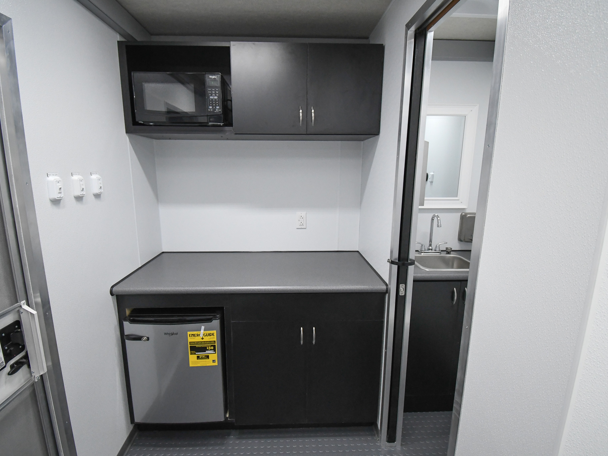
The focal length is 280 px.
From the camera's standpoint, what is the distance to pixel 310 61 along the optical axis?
1.58m

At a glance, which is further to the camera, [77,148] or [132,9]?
[132,9]

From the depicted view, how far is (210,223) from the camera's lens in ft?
6.91

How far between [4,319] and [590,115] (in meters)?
1.65

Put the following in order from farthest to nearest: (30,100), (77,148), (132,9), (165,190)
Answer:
(165,190) → (132,9) → (77,148) → (30,100)

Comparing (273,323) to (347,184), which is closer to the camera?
(273,323)

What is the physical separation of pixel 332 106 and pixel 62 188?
4.47 feet

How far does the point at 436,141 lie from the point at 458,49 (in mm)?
635

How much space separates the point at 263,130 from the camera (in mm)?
1633

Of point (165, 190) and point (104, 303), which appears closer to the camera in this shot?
point (104, 303)

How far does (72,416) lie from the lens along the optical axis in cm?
115

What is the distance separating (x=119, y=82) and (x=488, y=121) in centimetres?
181

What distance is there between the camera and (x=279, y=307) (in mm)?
1563

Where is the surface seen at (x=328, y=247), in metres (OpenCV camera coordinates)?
(0.18, 0.15, 2.19)

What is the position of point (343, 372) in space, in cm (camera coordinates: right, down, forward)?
(22, 84, 163)

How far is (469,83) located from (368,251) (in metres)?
1.45

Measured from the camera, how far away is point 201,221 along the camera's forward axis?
6.88 feet

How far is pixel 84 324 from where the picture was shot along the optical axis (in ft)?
4.08

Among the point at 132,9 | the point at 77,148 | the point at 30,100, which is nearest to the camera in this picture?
the point at 30,100

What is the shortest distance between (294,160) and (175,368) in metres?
1.52

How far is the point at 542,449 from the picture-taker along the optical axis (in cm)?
66

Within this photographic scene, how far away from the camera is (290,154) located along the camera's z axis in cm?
204

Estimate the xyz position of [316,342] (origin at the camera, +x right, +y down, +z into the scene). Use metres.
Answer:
(0.07, 0.65, 1.60)
